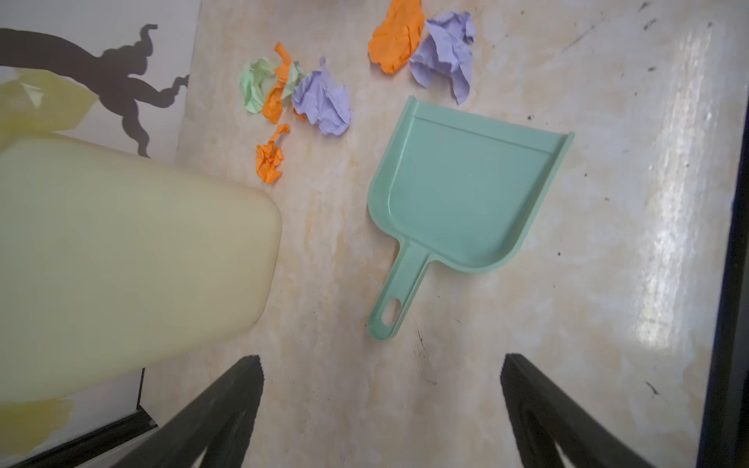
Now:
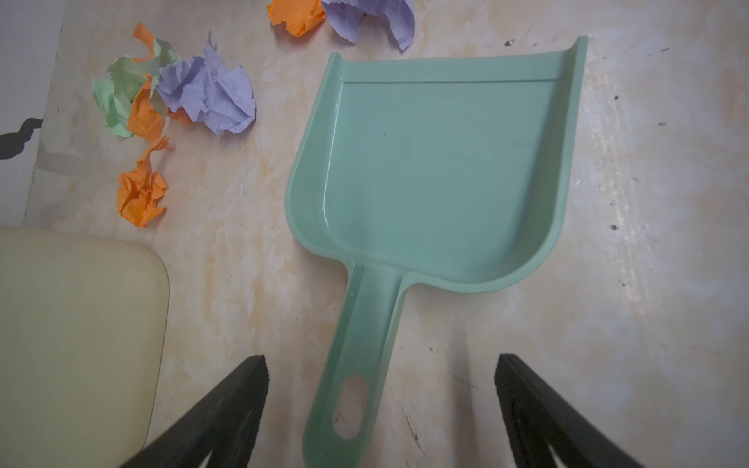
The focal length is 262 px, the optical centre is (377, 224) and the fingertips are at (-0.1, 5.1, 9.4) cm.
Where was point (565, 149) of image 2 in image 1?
[538, 204]
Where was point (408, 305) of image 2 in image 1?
[429, 270]
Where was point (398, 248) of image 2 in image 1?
[430, 235]
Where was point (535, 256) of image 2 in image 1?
[504, 258]
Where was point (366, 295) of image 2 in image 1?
[407, 260]
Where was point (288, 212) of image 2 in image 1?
[368, 200]
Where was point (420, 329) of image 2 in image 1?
[434, 284]
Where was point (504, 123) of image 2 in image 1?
[511, 174]
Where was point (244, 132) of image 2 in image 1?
[341, 134]
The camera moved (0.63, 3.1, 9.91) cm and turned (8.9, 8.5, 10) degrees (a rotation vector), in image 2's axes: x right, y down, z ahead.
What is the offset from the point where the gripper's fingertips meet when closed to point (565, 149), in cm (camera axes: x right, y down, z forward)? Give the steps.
Same point in image 1: (538, 204)
Lens distortion: small
With the camera's turn undone = (538, 204) rotated by (-8.9, -8.5, -10) degrees = (486, 222)
Shift in x = 486 - 565 = -79 px
Pixels from centre = 486 - 377 = 109 px
Depth = (focal length × move right - pixels from centre × move ahead) / shift = (262 × 0.63 - 109 × 9.91) / (-79) = (165.06 - 1080.19) / (-79) = -915.13 / (-79) = 11.6 cm
Right of the camera ≈ 8.3 cm
Down from the camera ≈ -3.1 cm
Offset = (right, down, depth) - fingertips = (8.3, -3.1, 11.6) - (-0.1, 5.1, 9.4) = (8.4, -8.2, 2.2) cm
Between the fingers? no
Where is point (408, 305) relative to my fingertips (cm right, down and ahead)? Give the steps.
Same point in image 1: (429, 270)
Lens distortion: small
With the camera's turn undone = (429, 270) rotated by (-8.9, -8.5, -10) degrees = (402, 305)
Shift in x = 402 - 408 = -6 px, too small to triangulate
Depth by eye ≈ 14.8 cm
Right of the camera ≈ 1.7 cm
Down from the camera ≈ 4.3 cm
Offset = (right, down, depth) - fingertips = (1.7, 4.3, 14.8) - (-0.1, 5.1, 9.4) = (1.8, -0.8, 5.4) cm
Between the fingers? no
